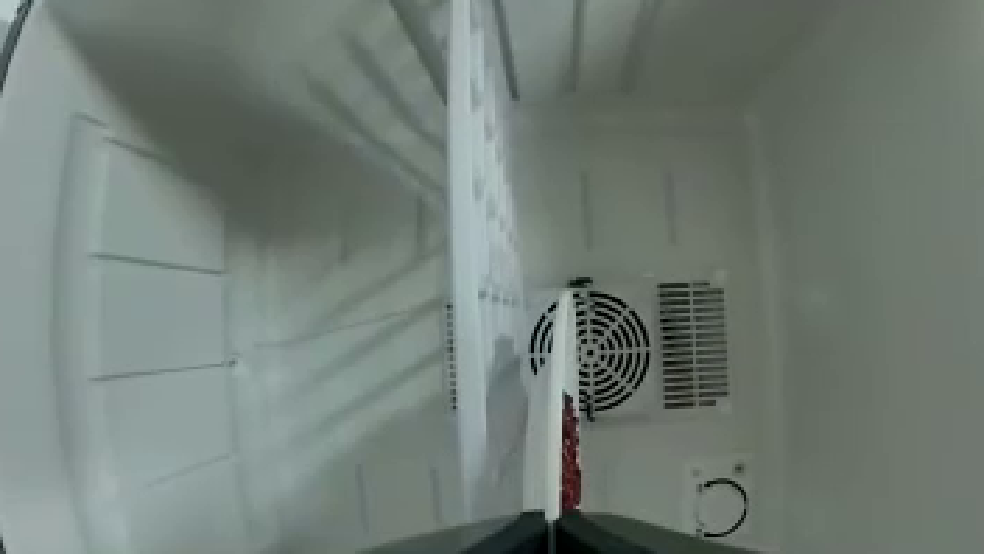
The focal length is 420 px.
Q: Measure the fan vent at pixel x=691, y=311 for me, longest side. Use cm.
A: 8.4 cm
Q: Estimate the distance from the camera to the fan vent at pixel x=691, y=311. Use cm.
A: 27.4 cm
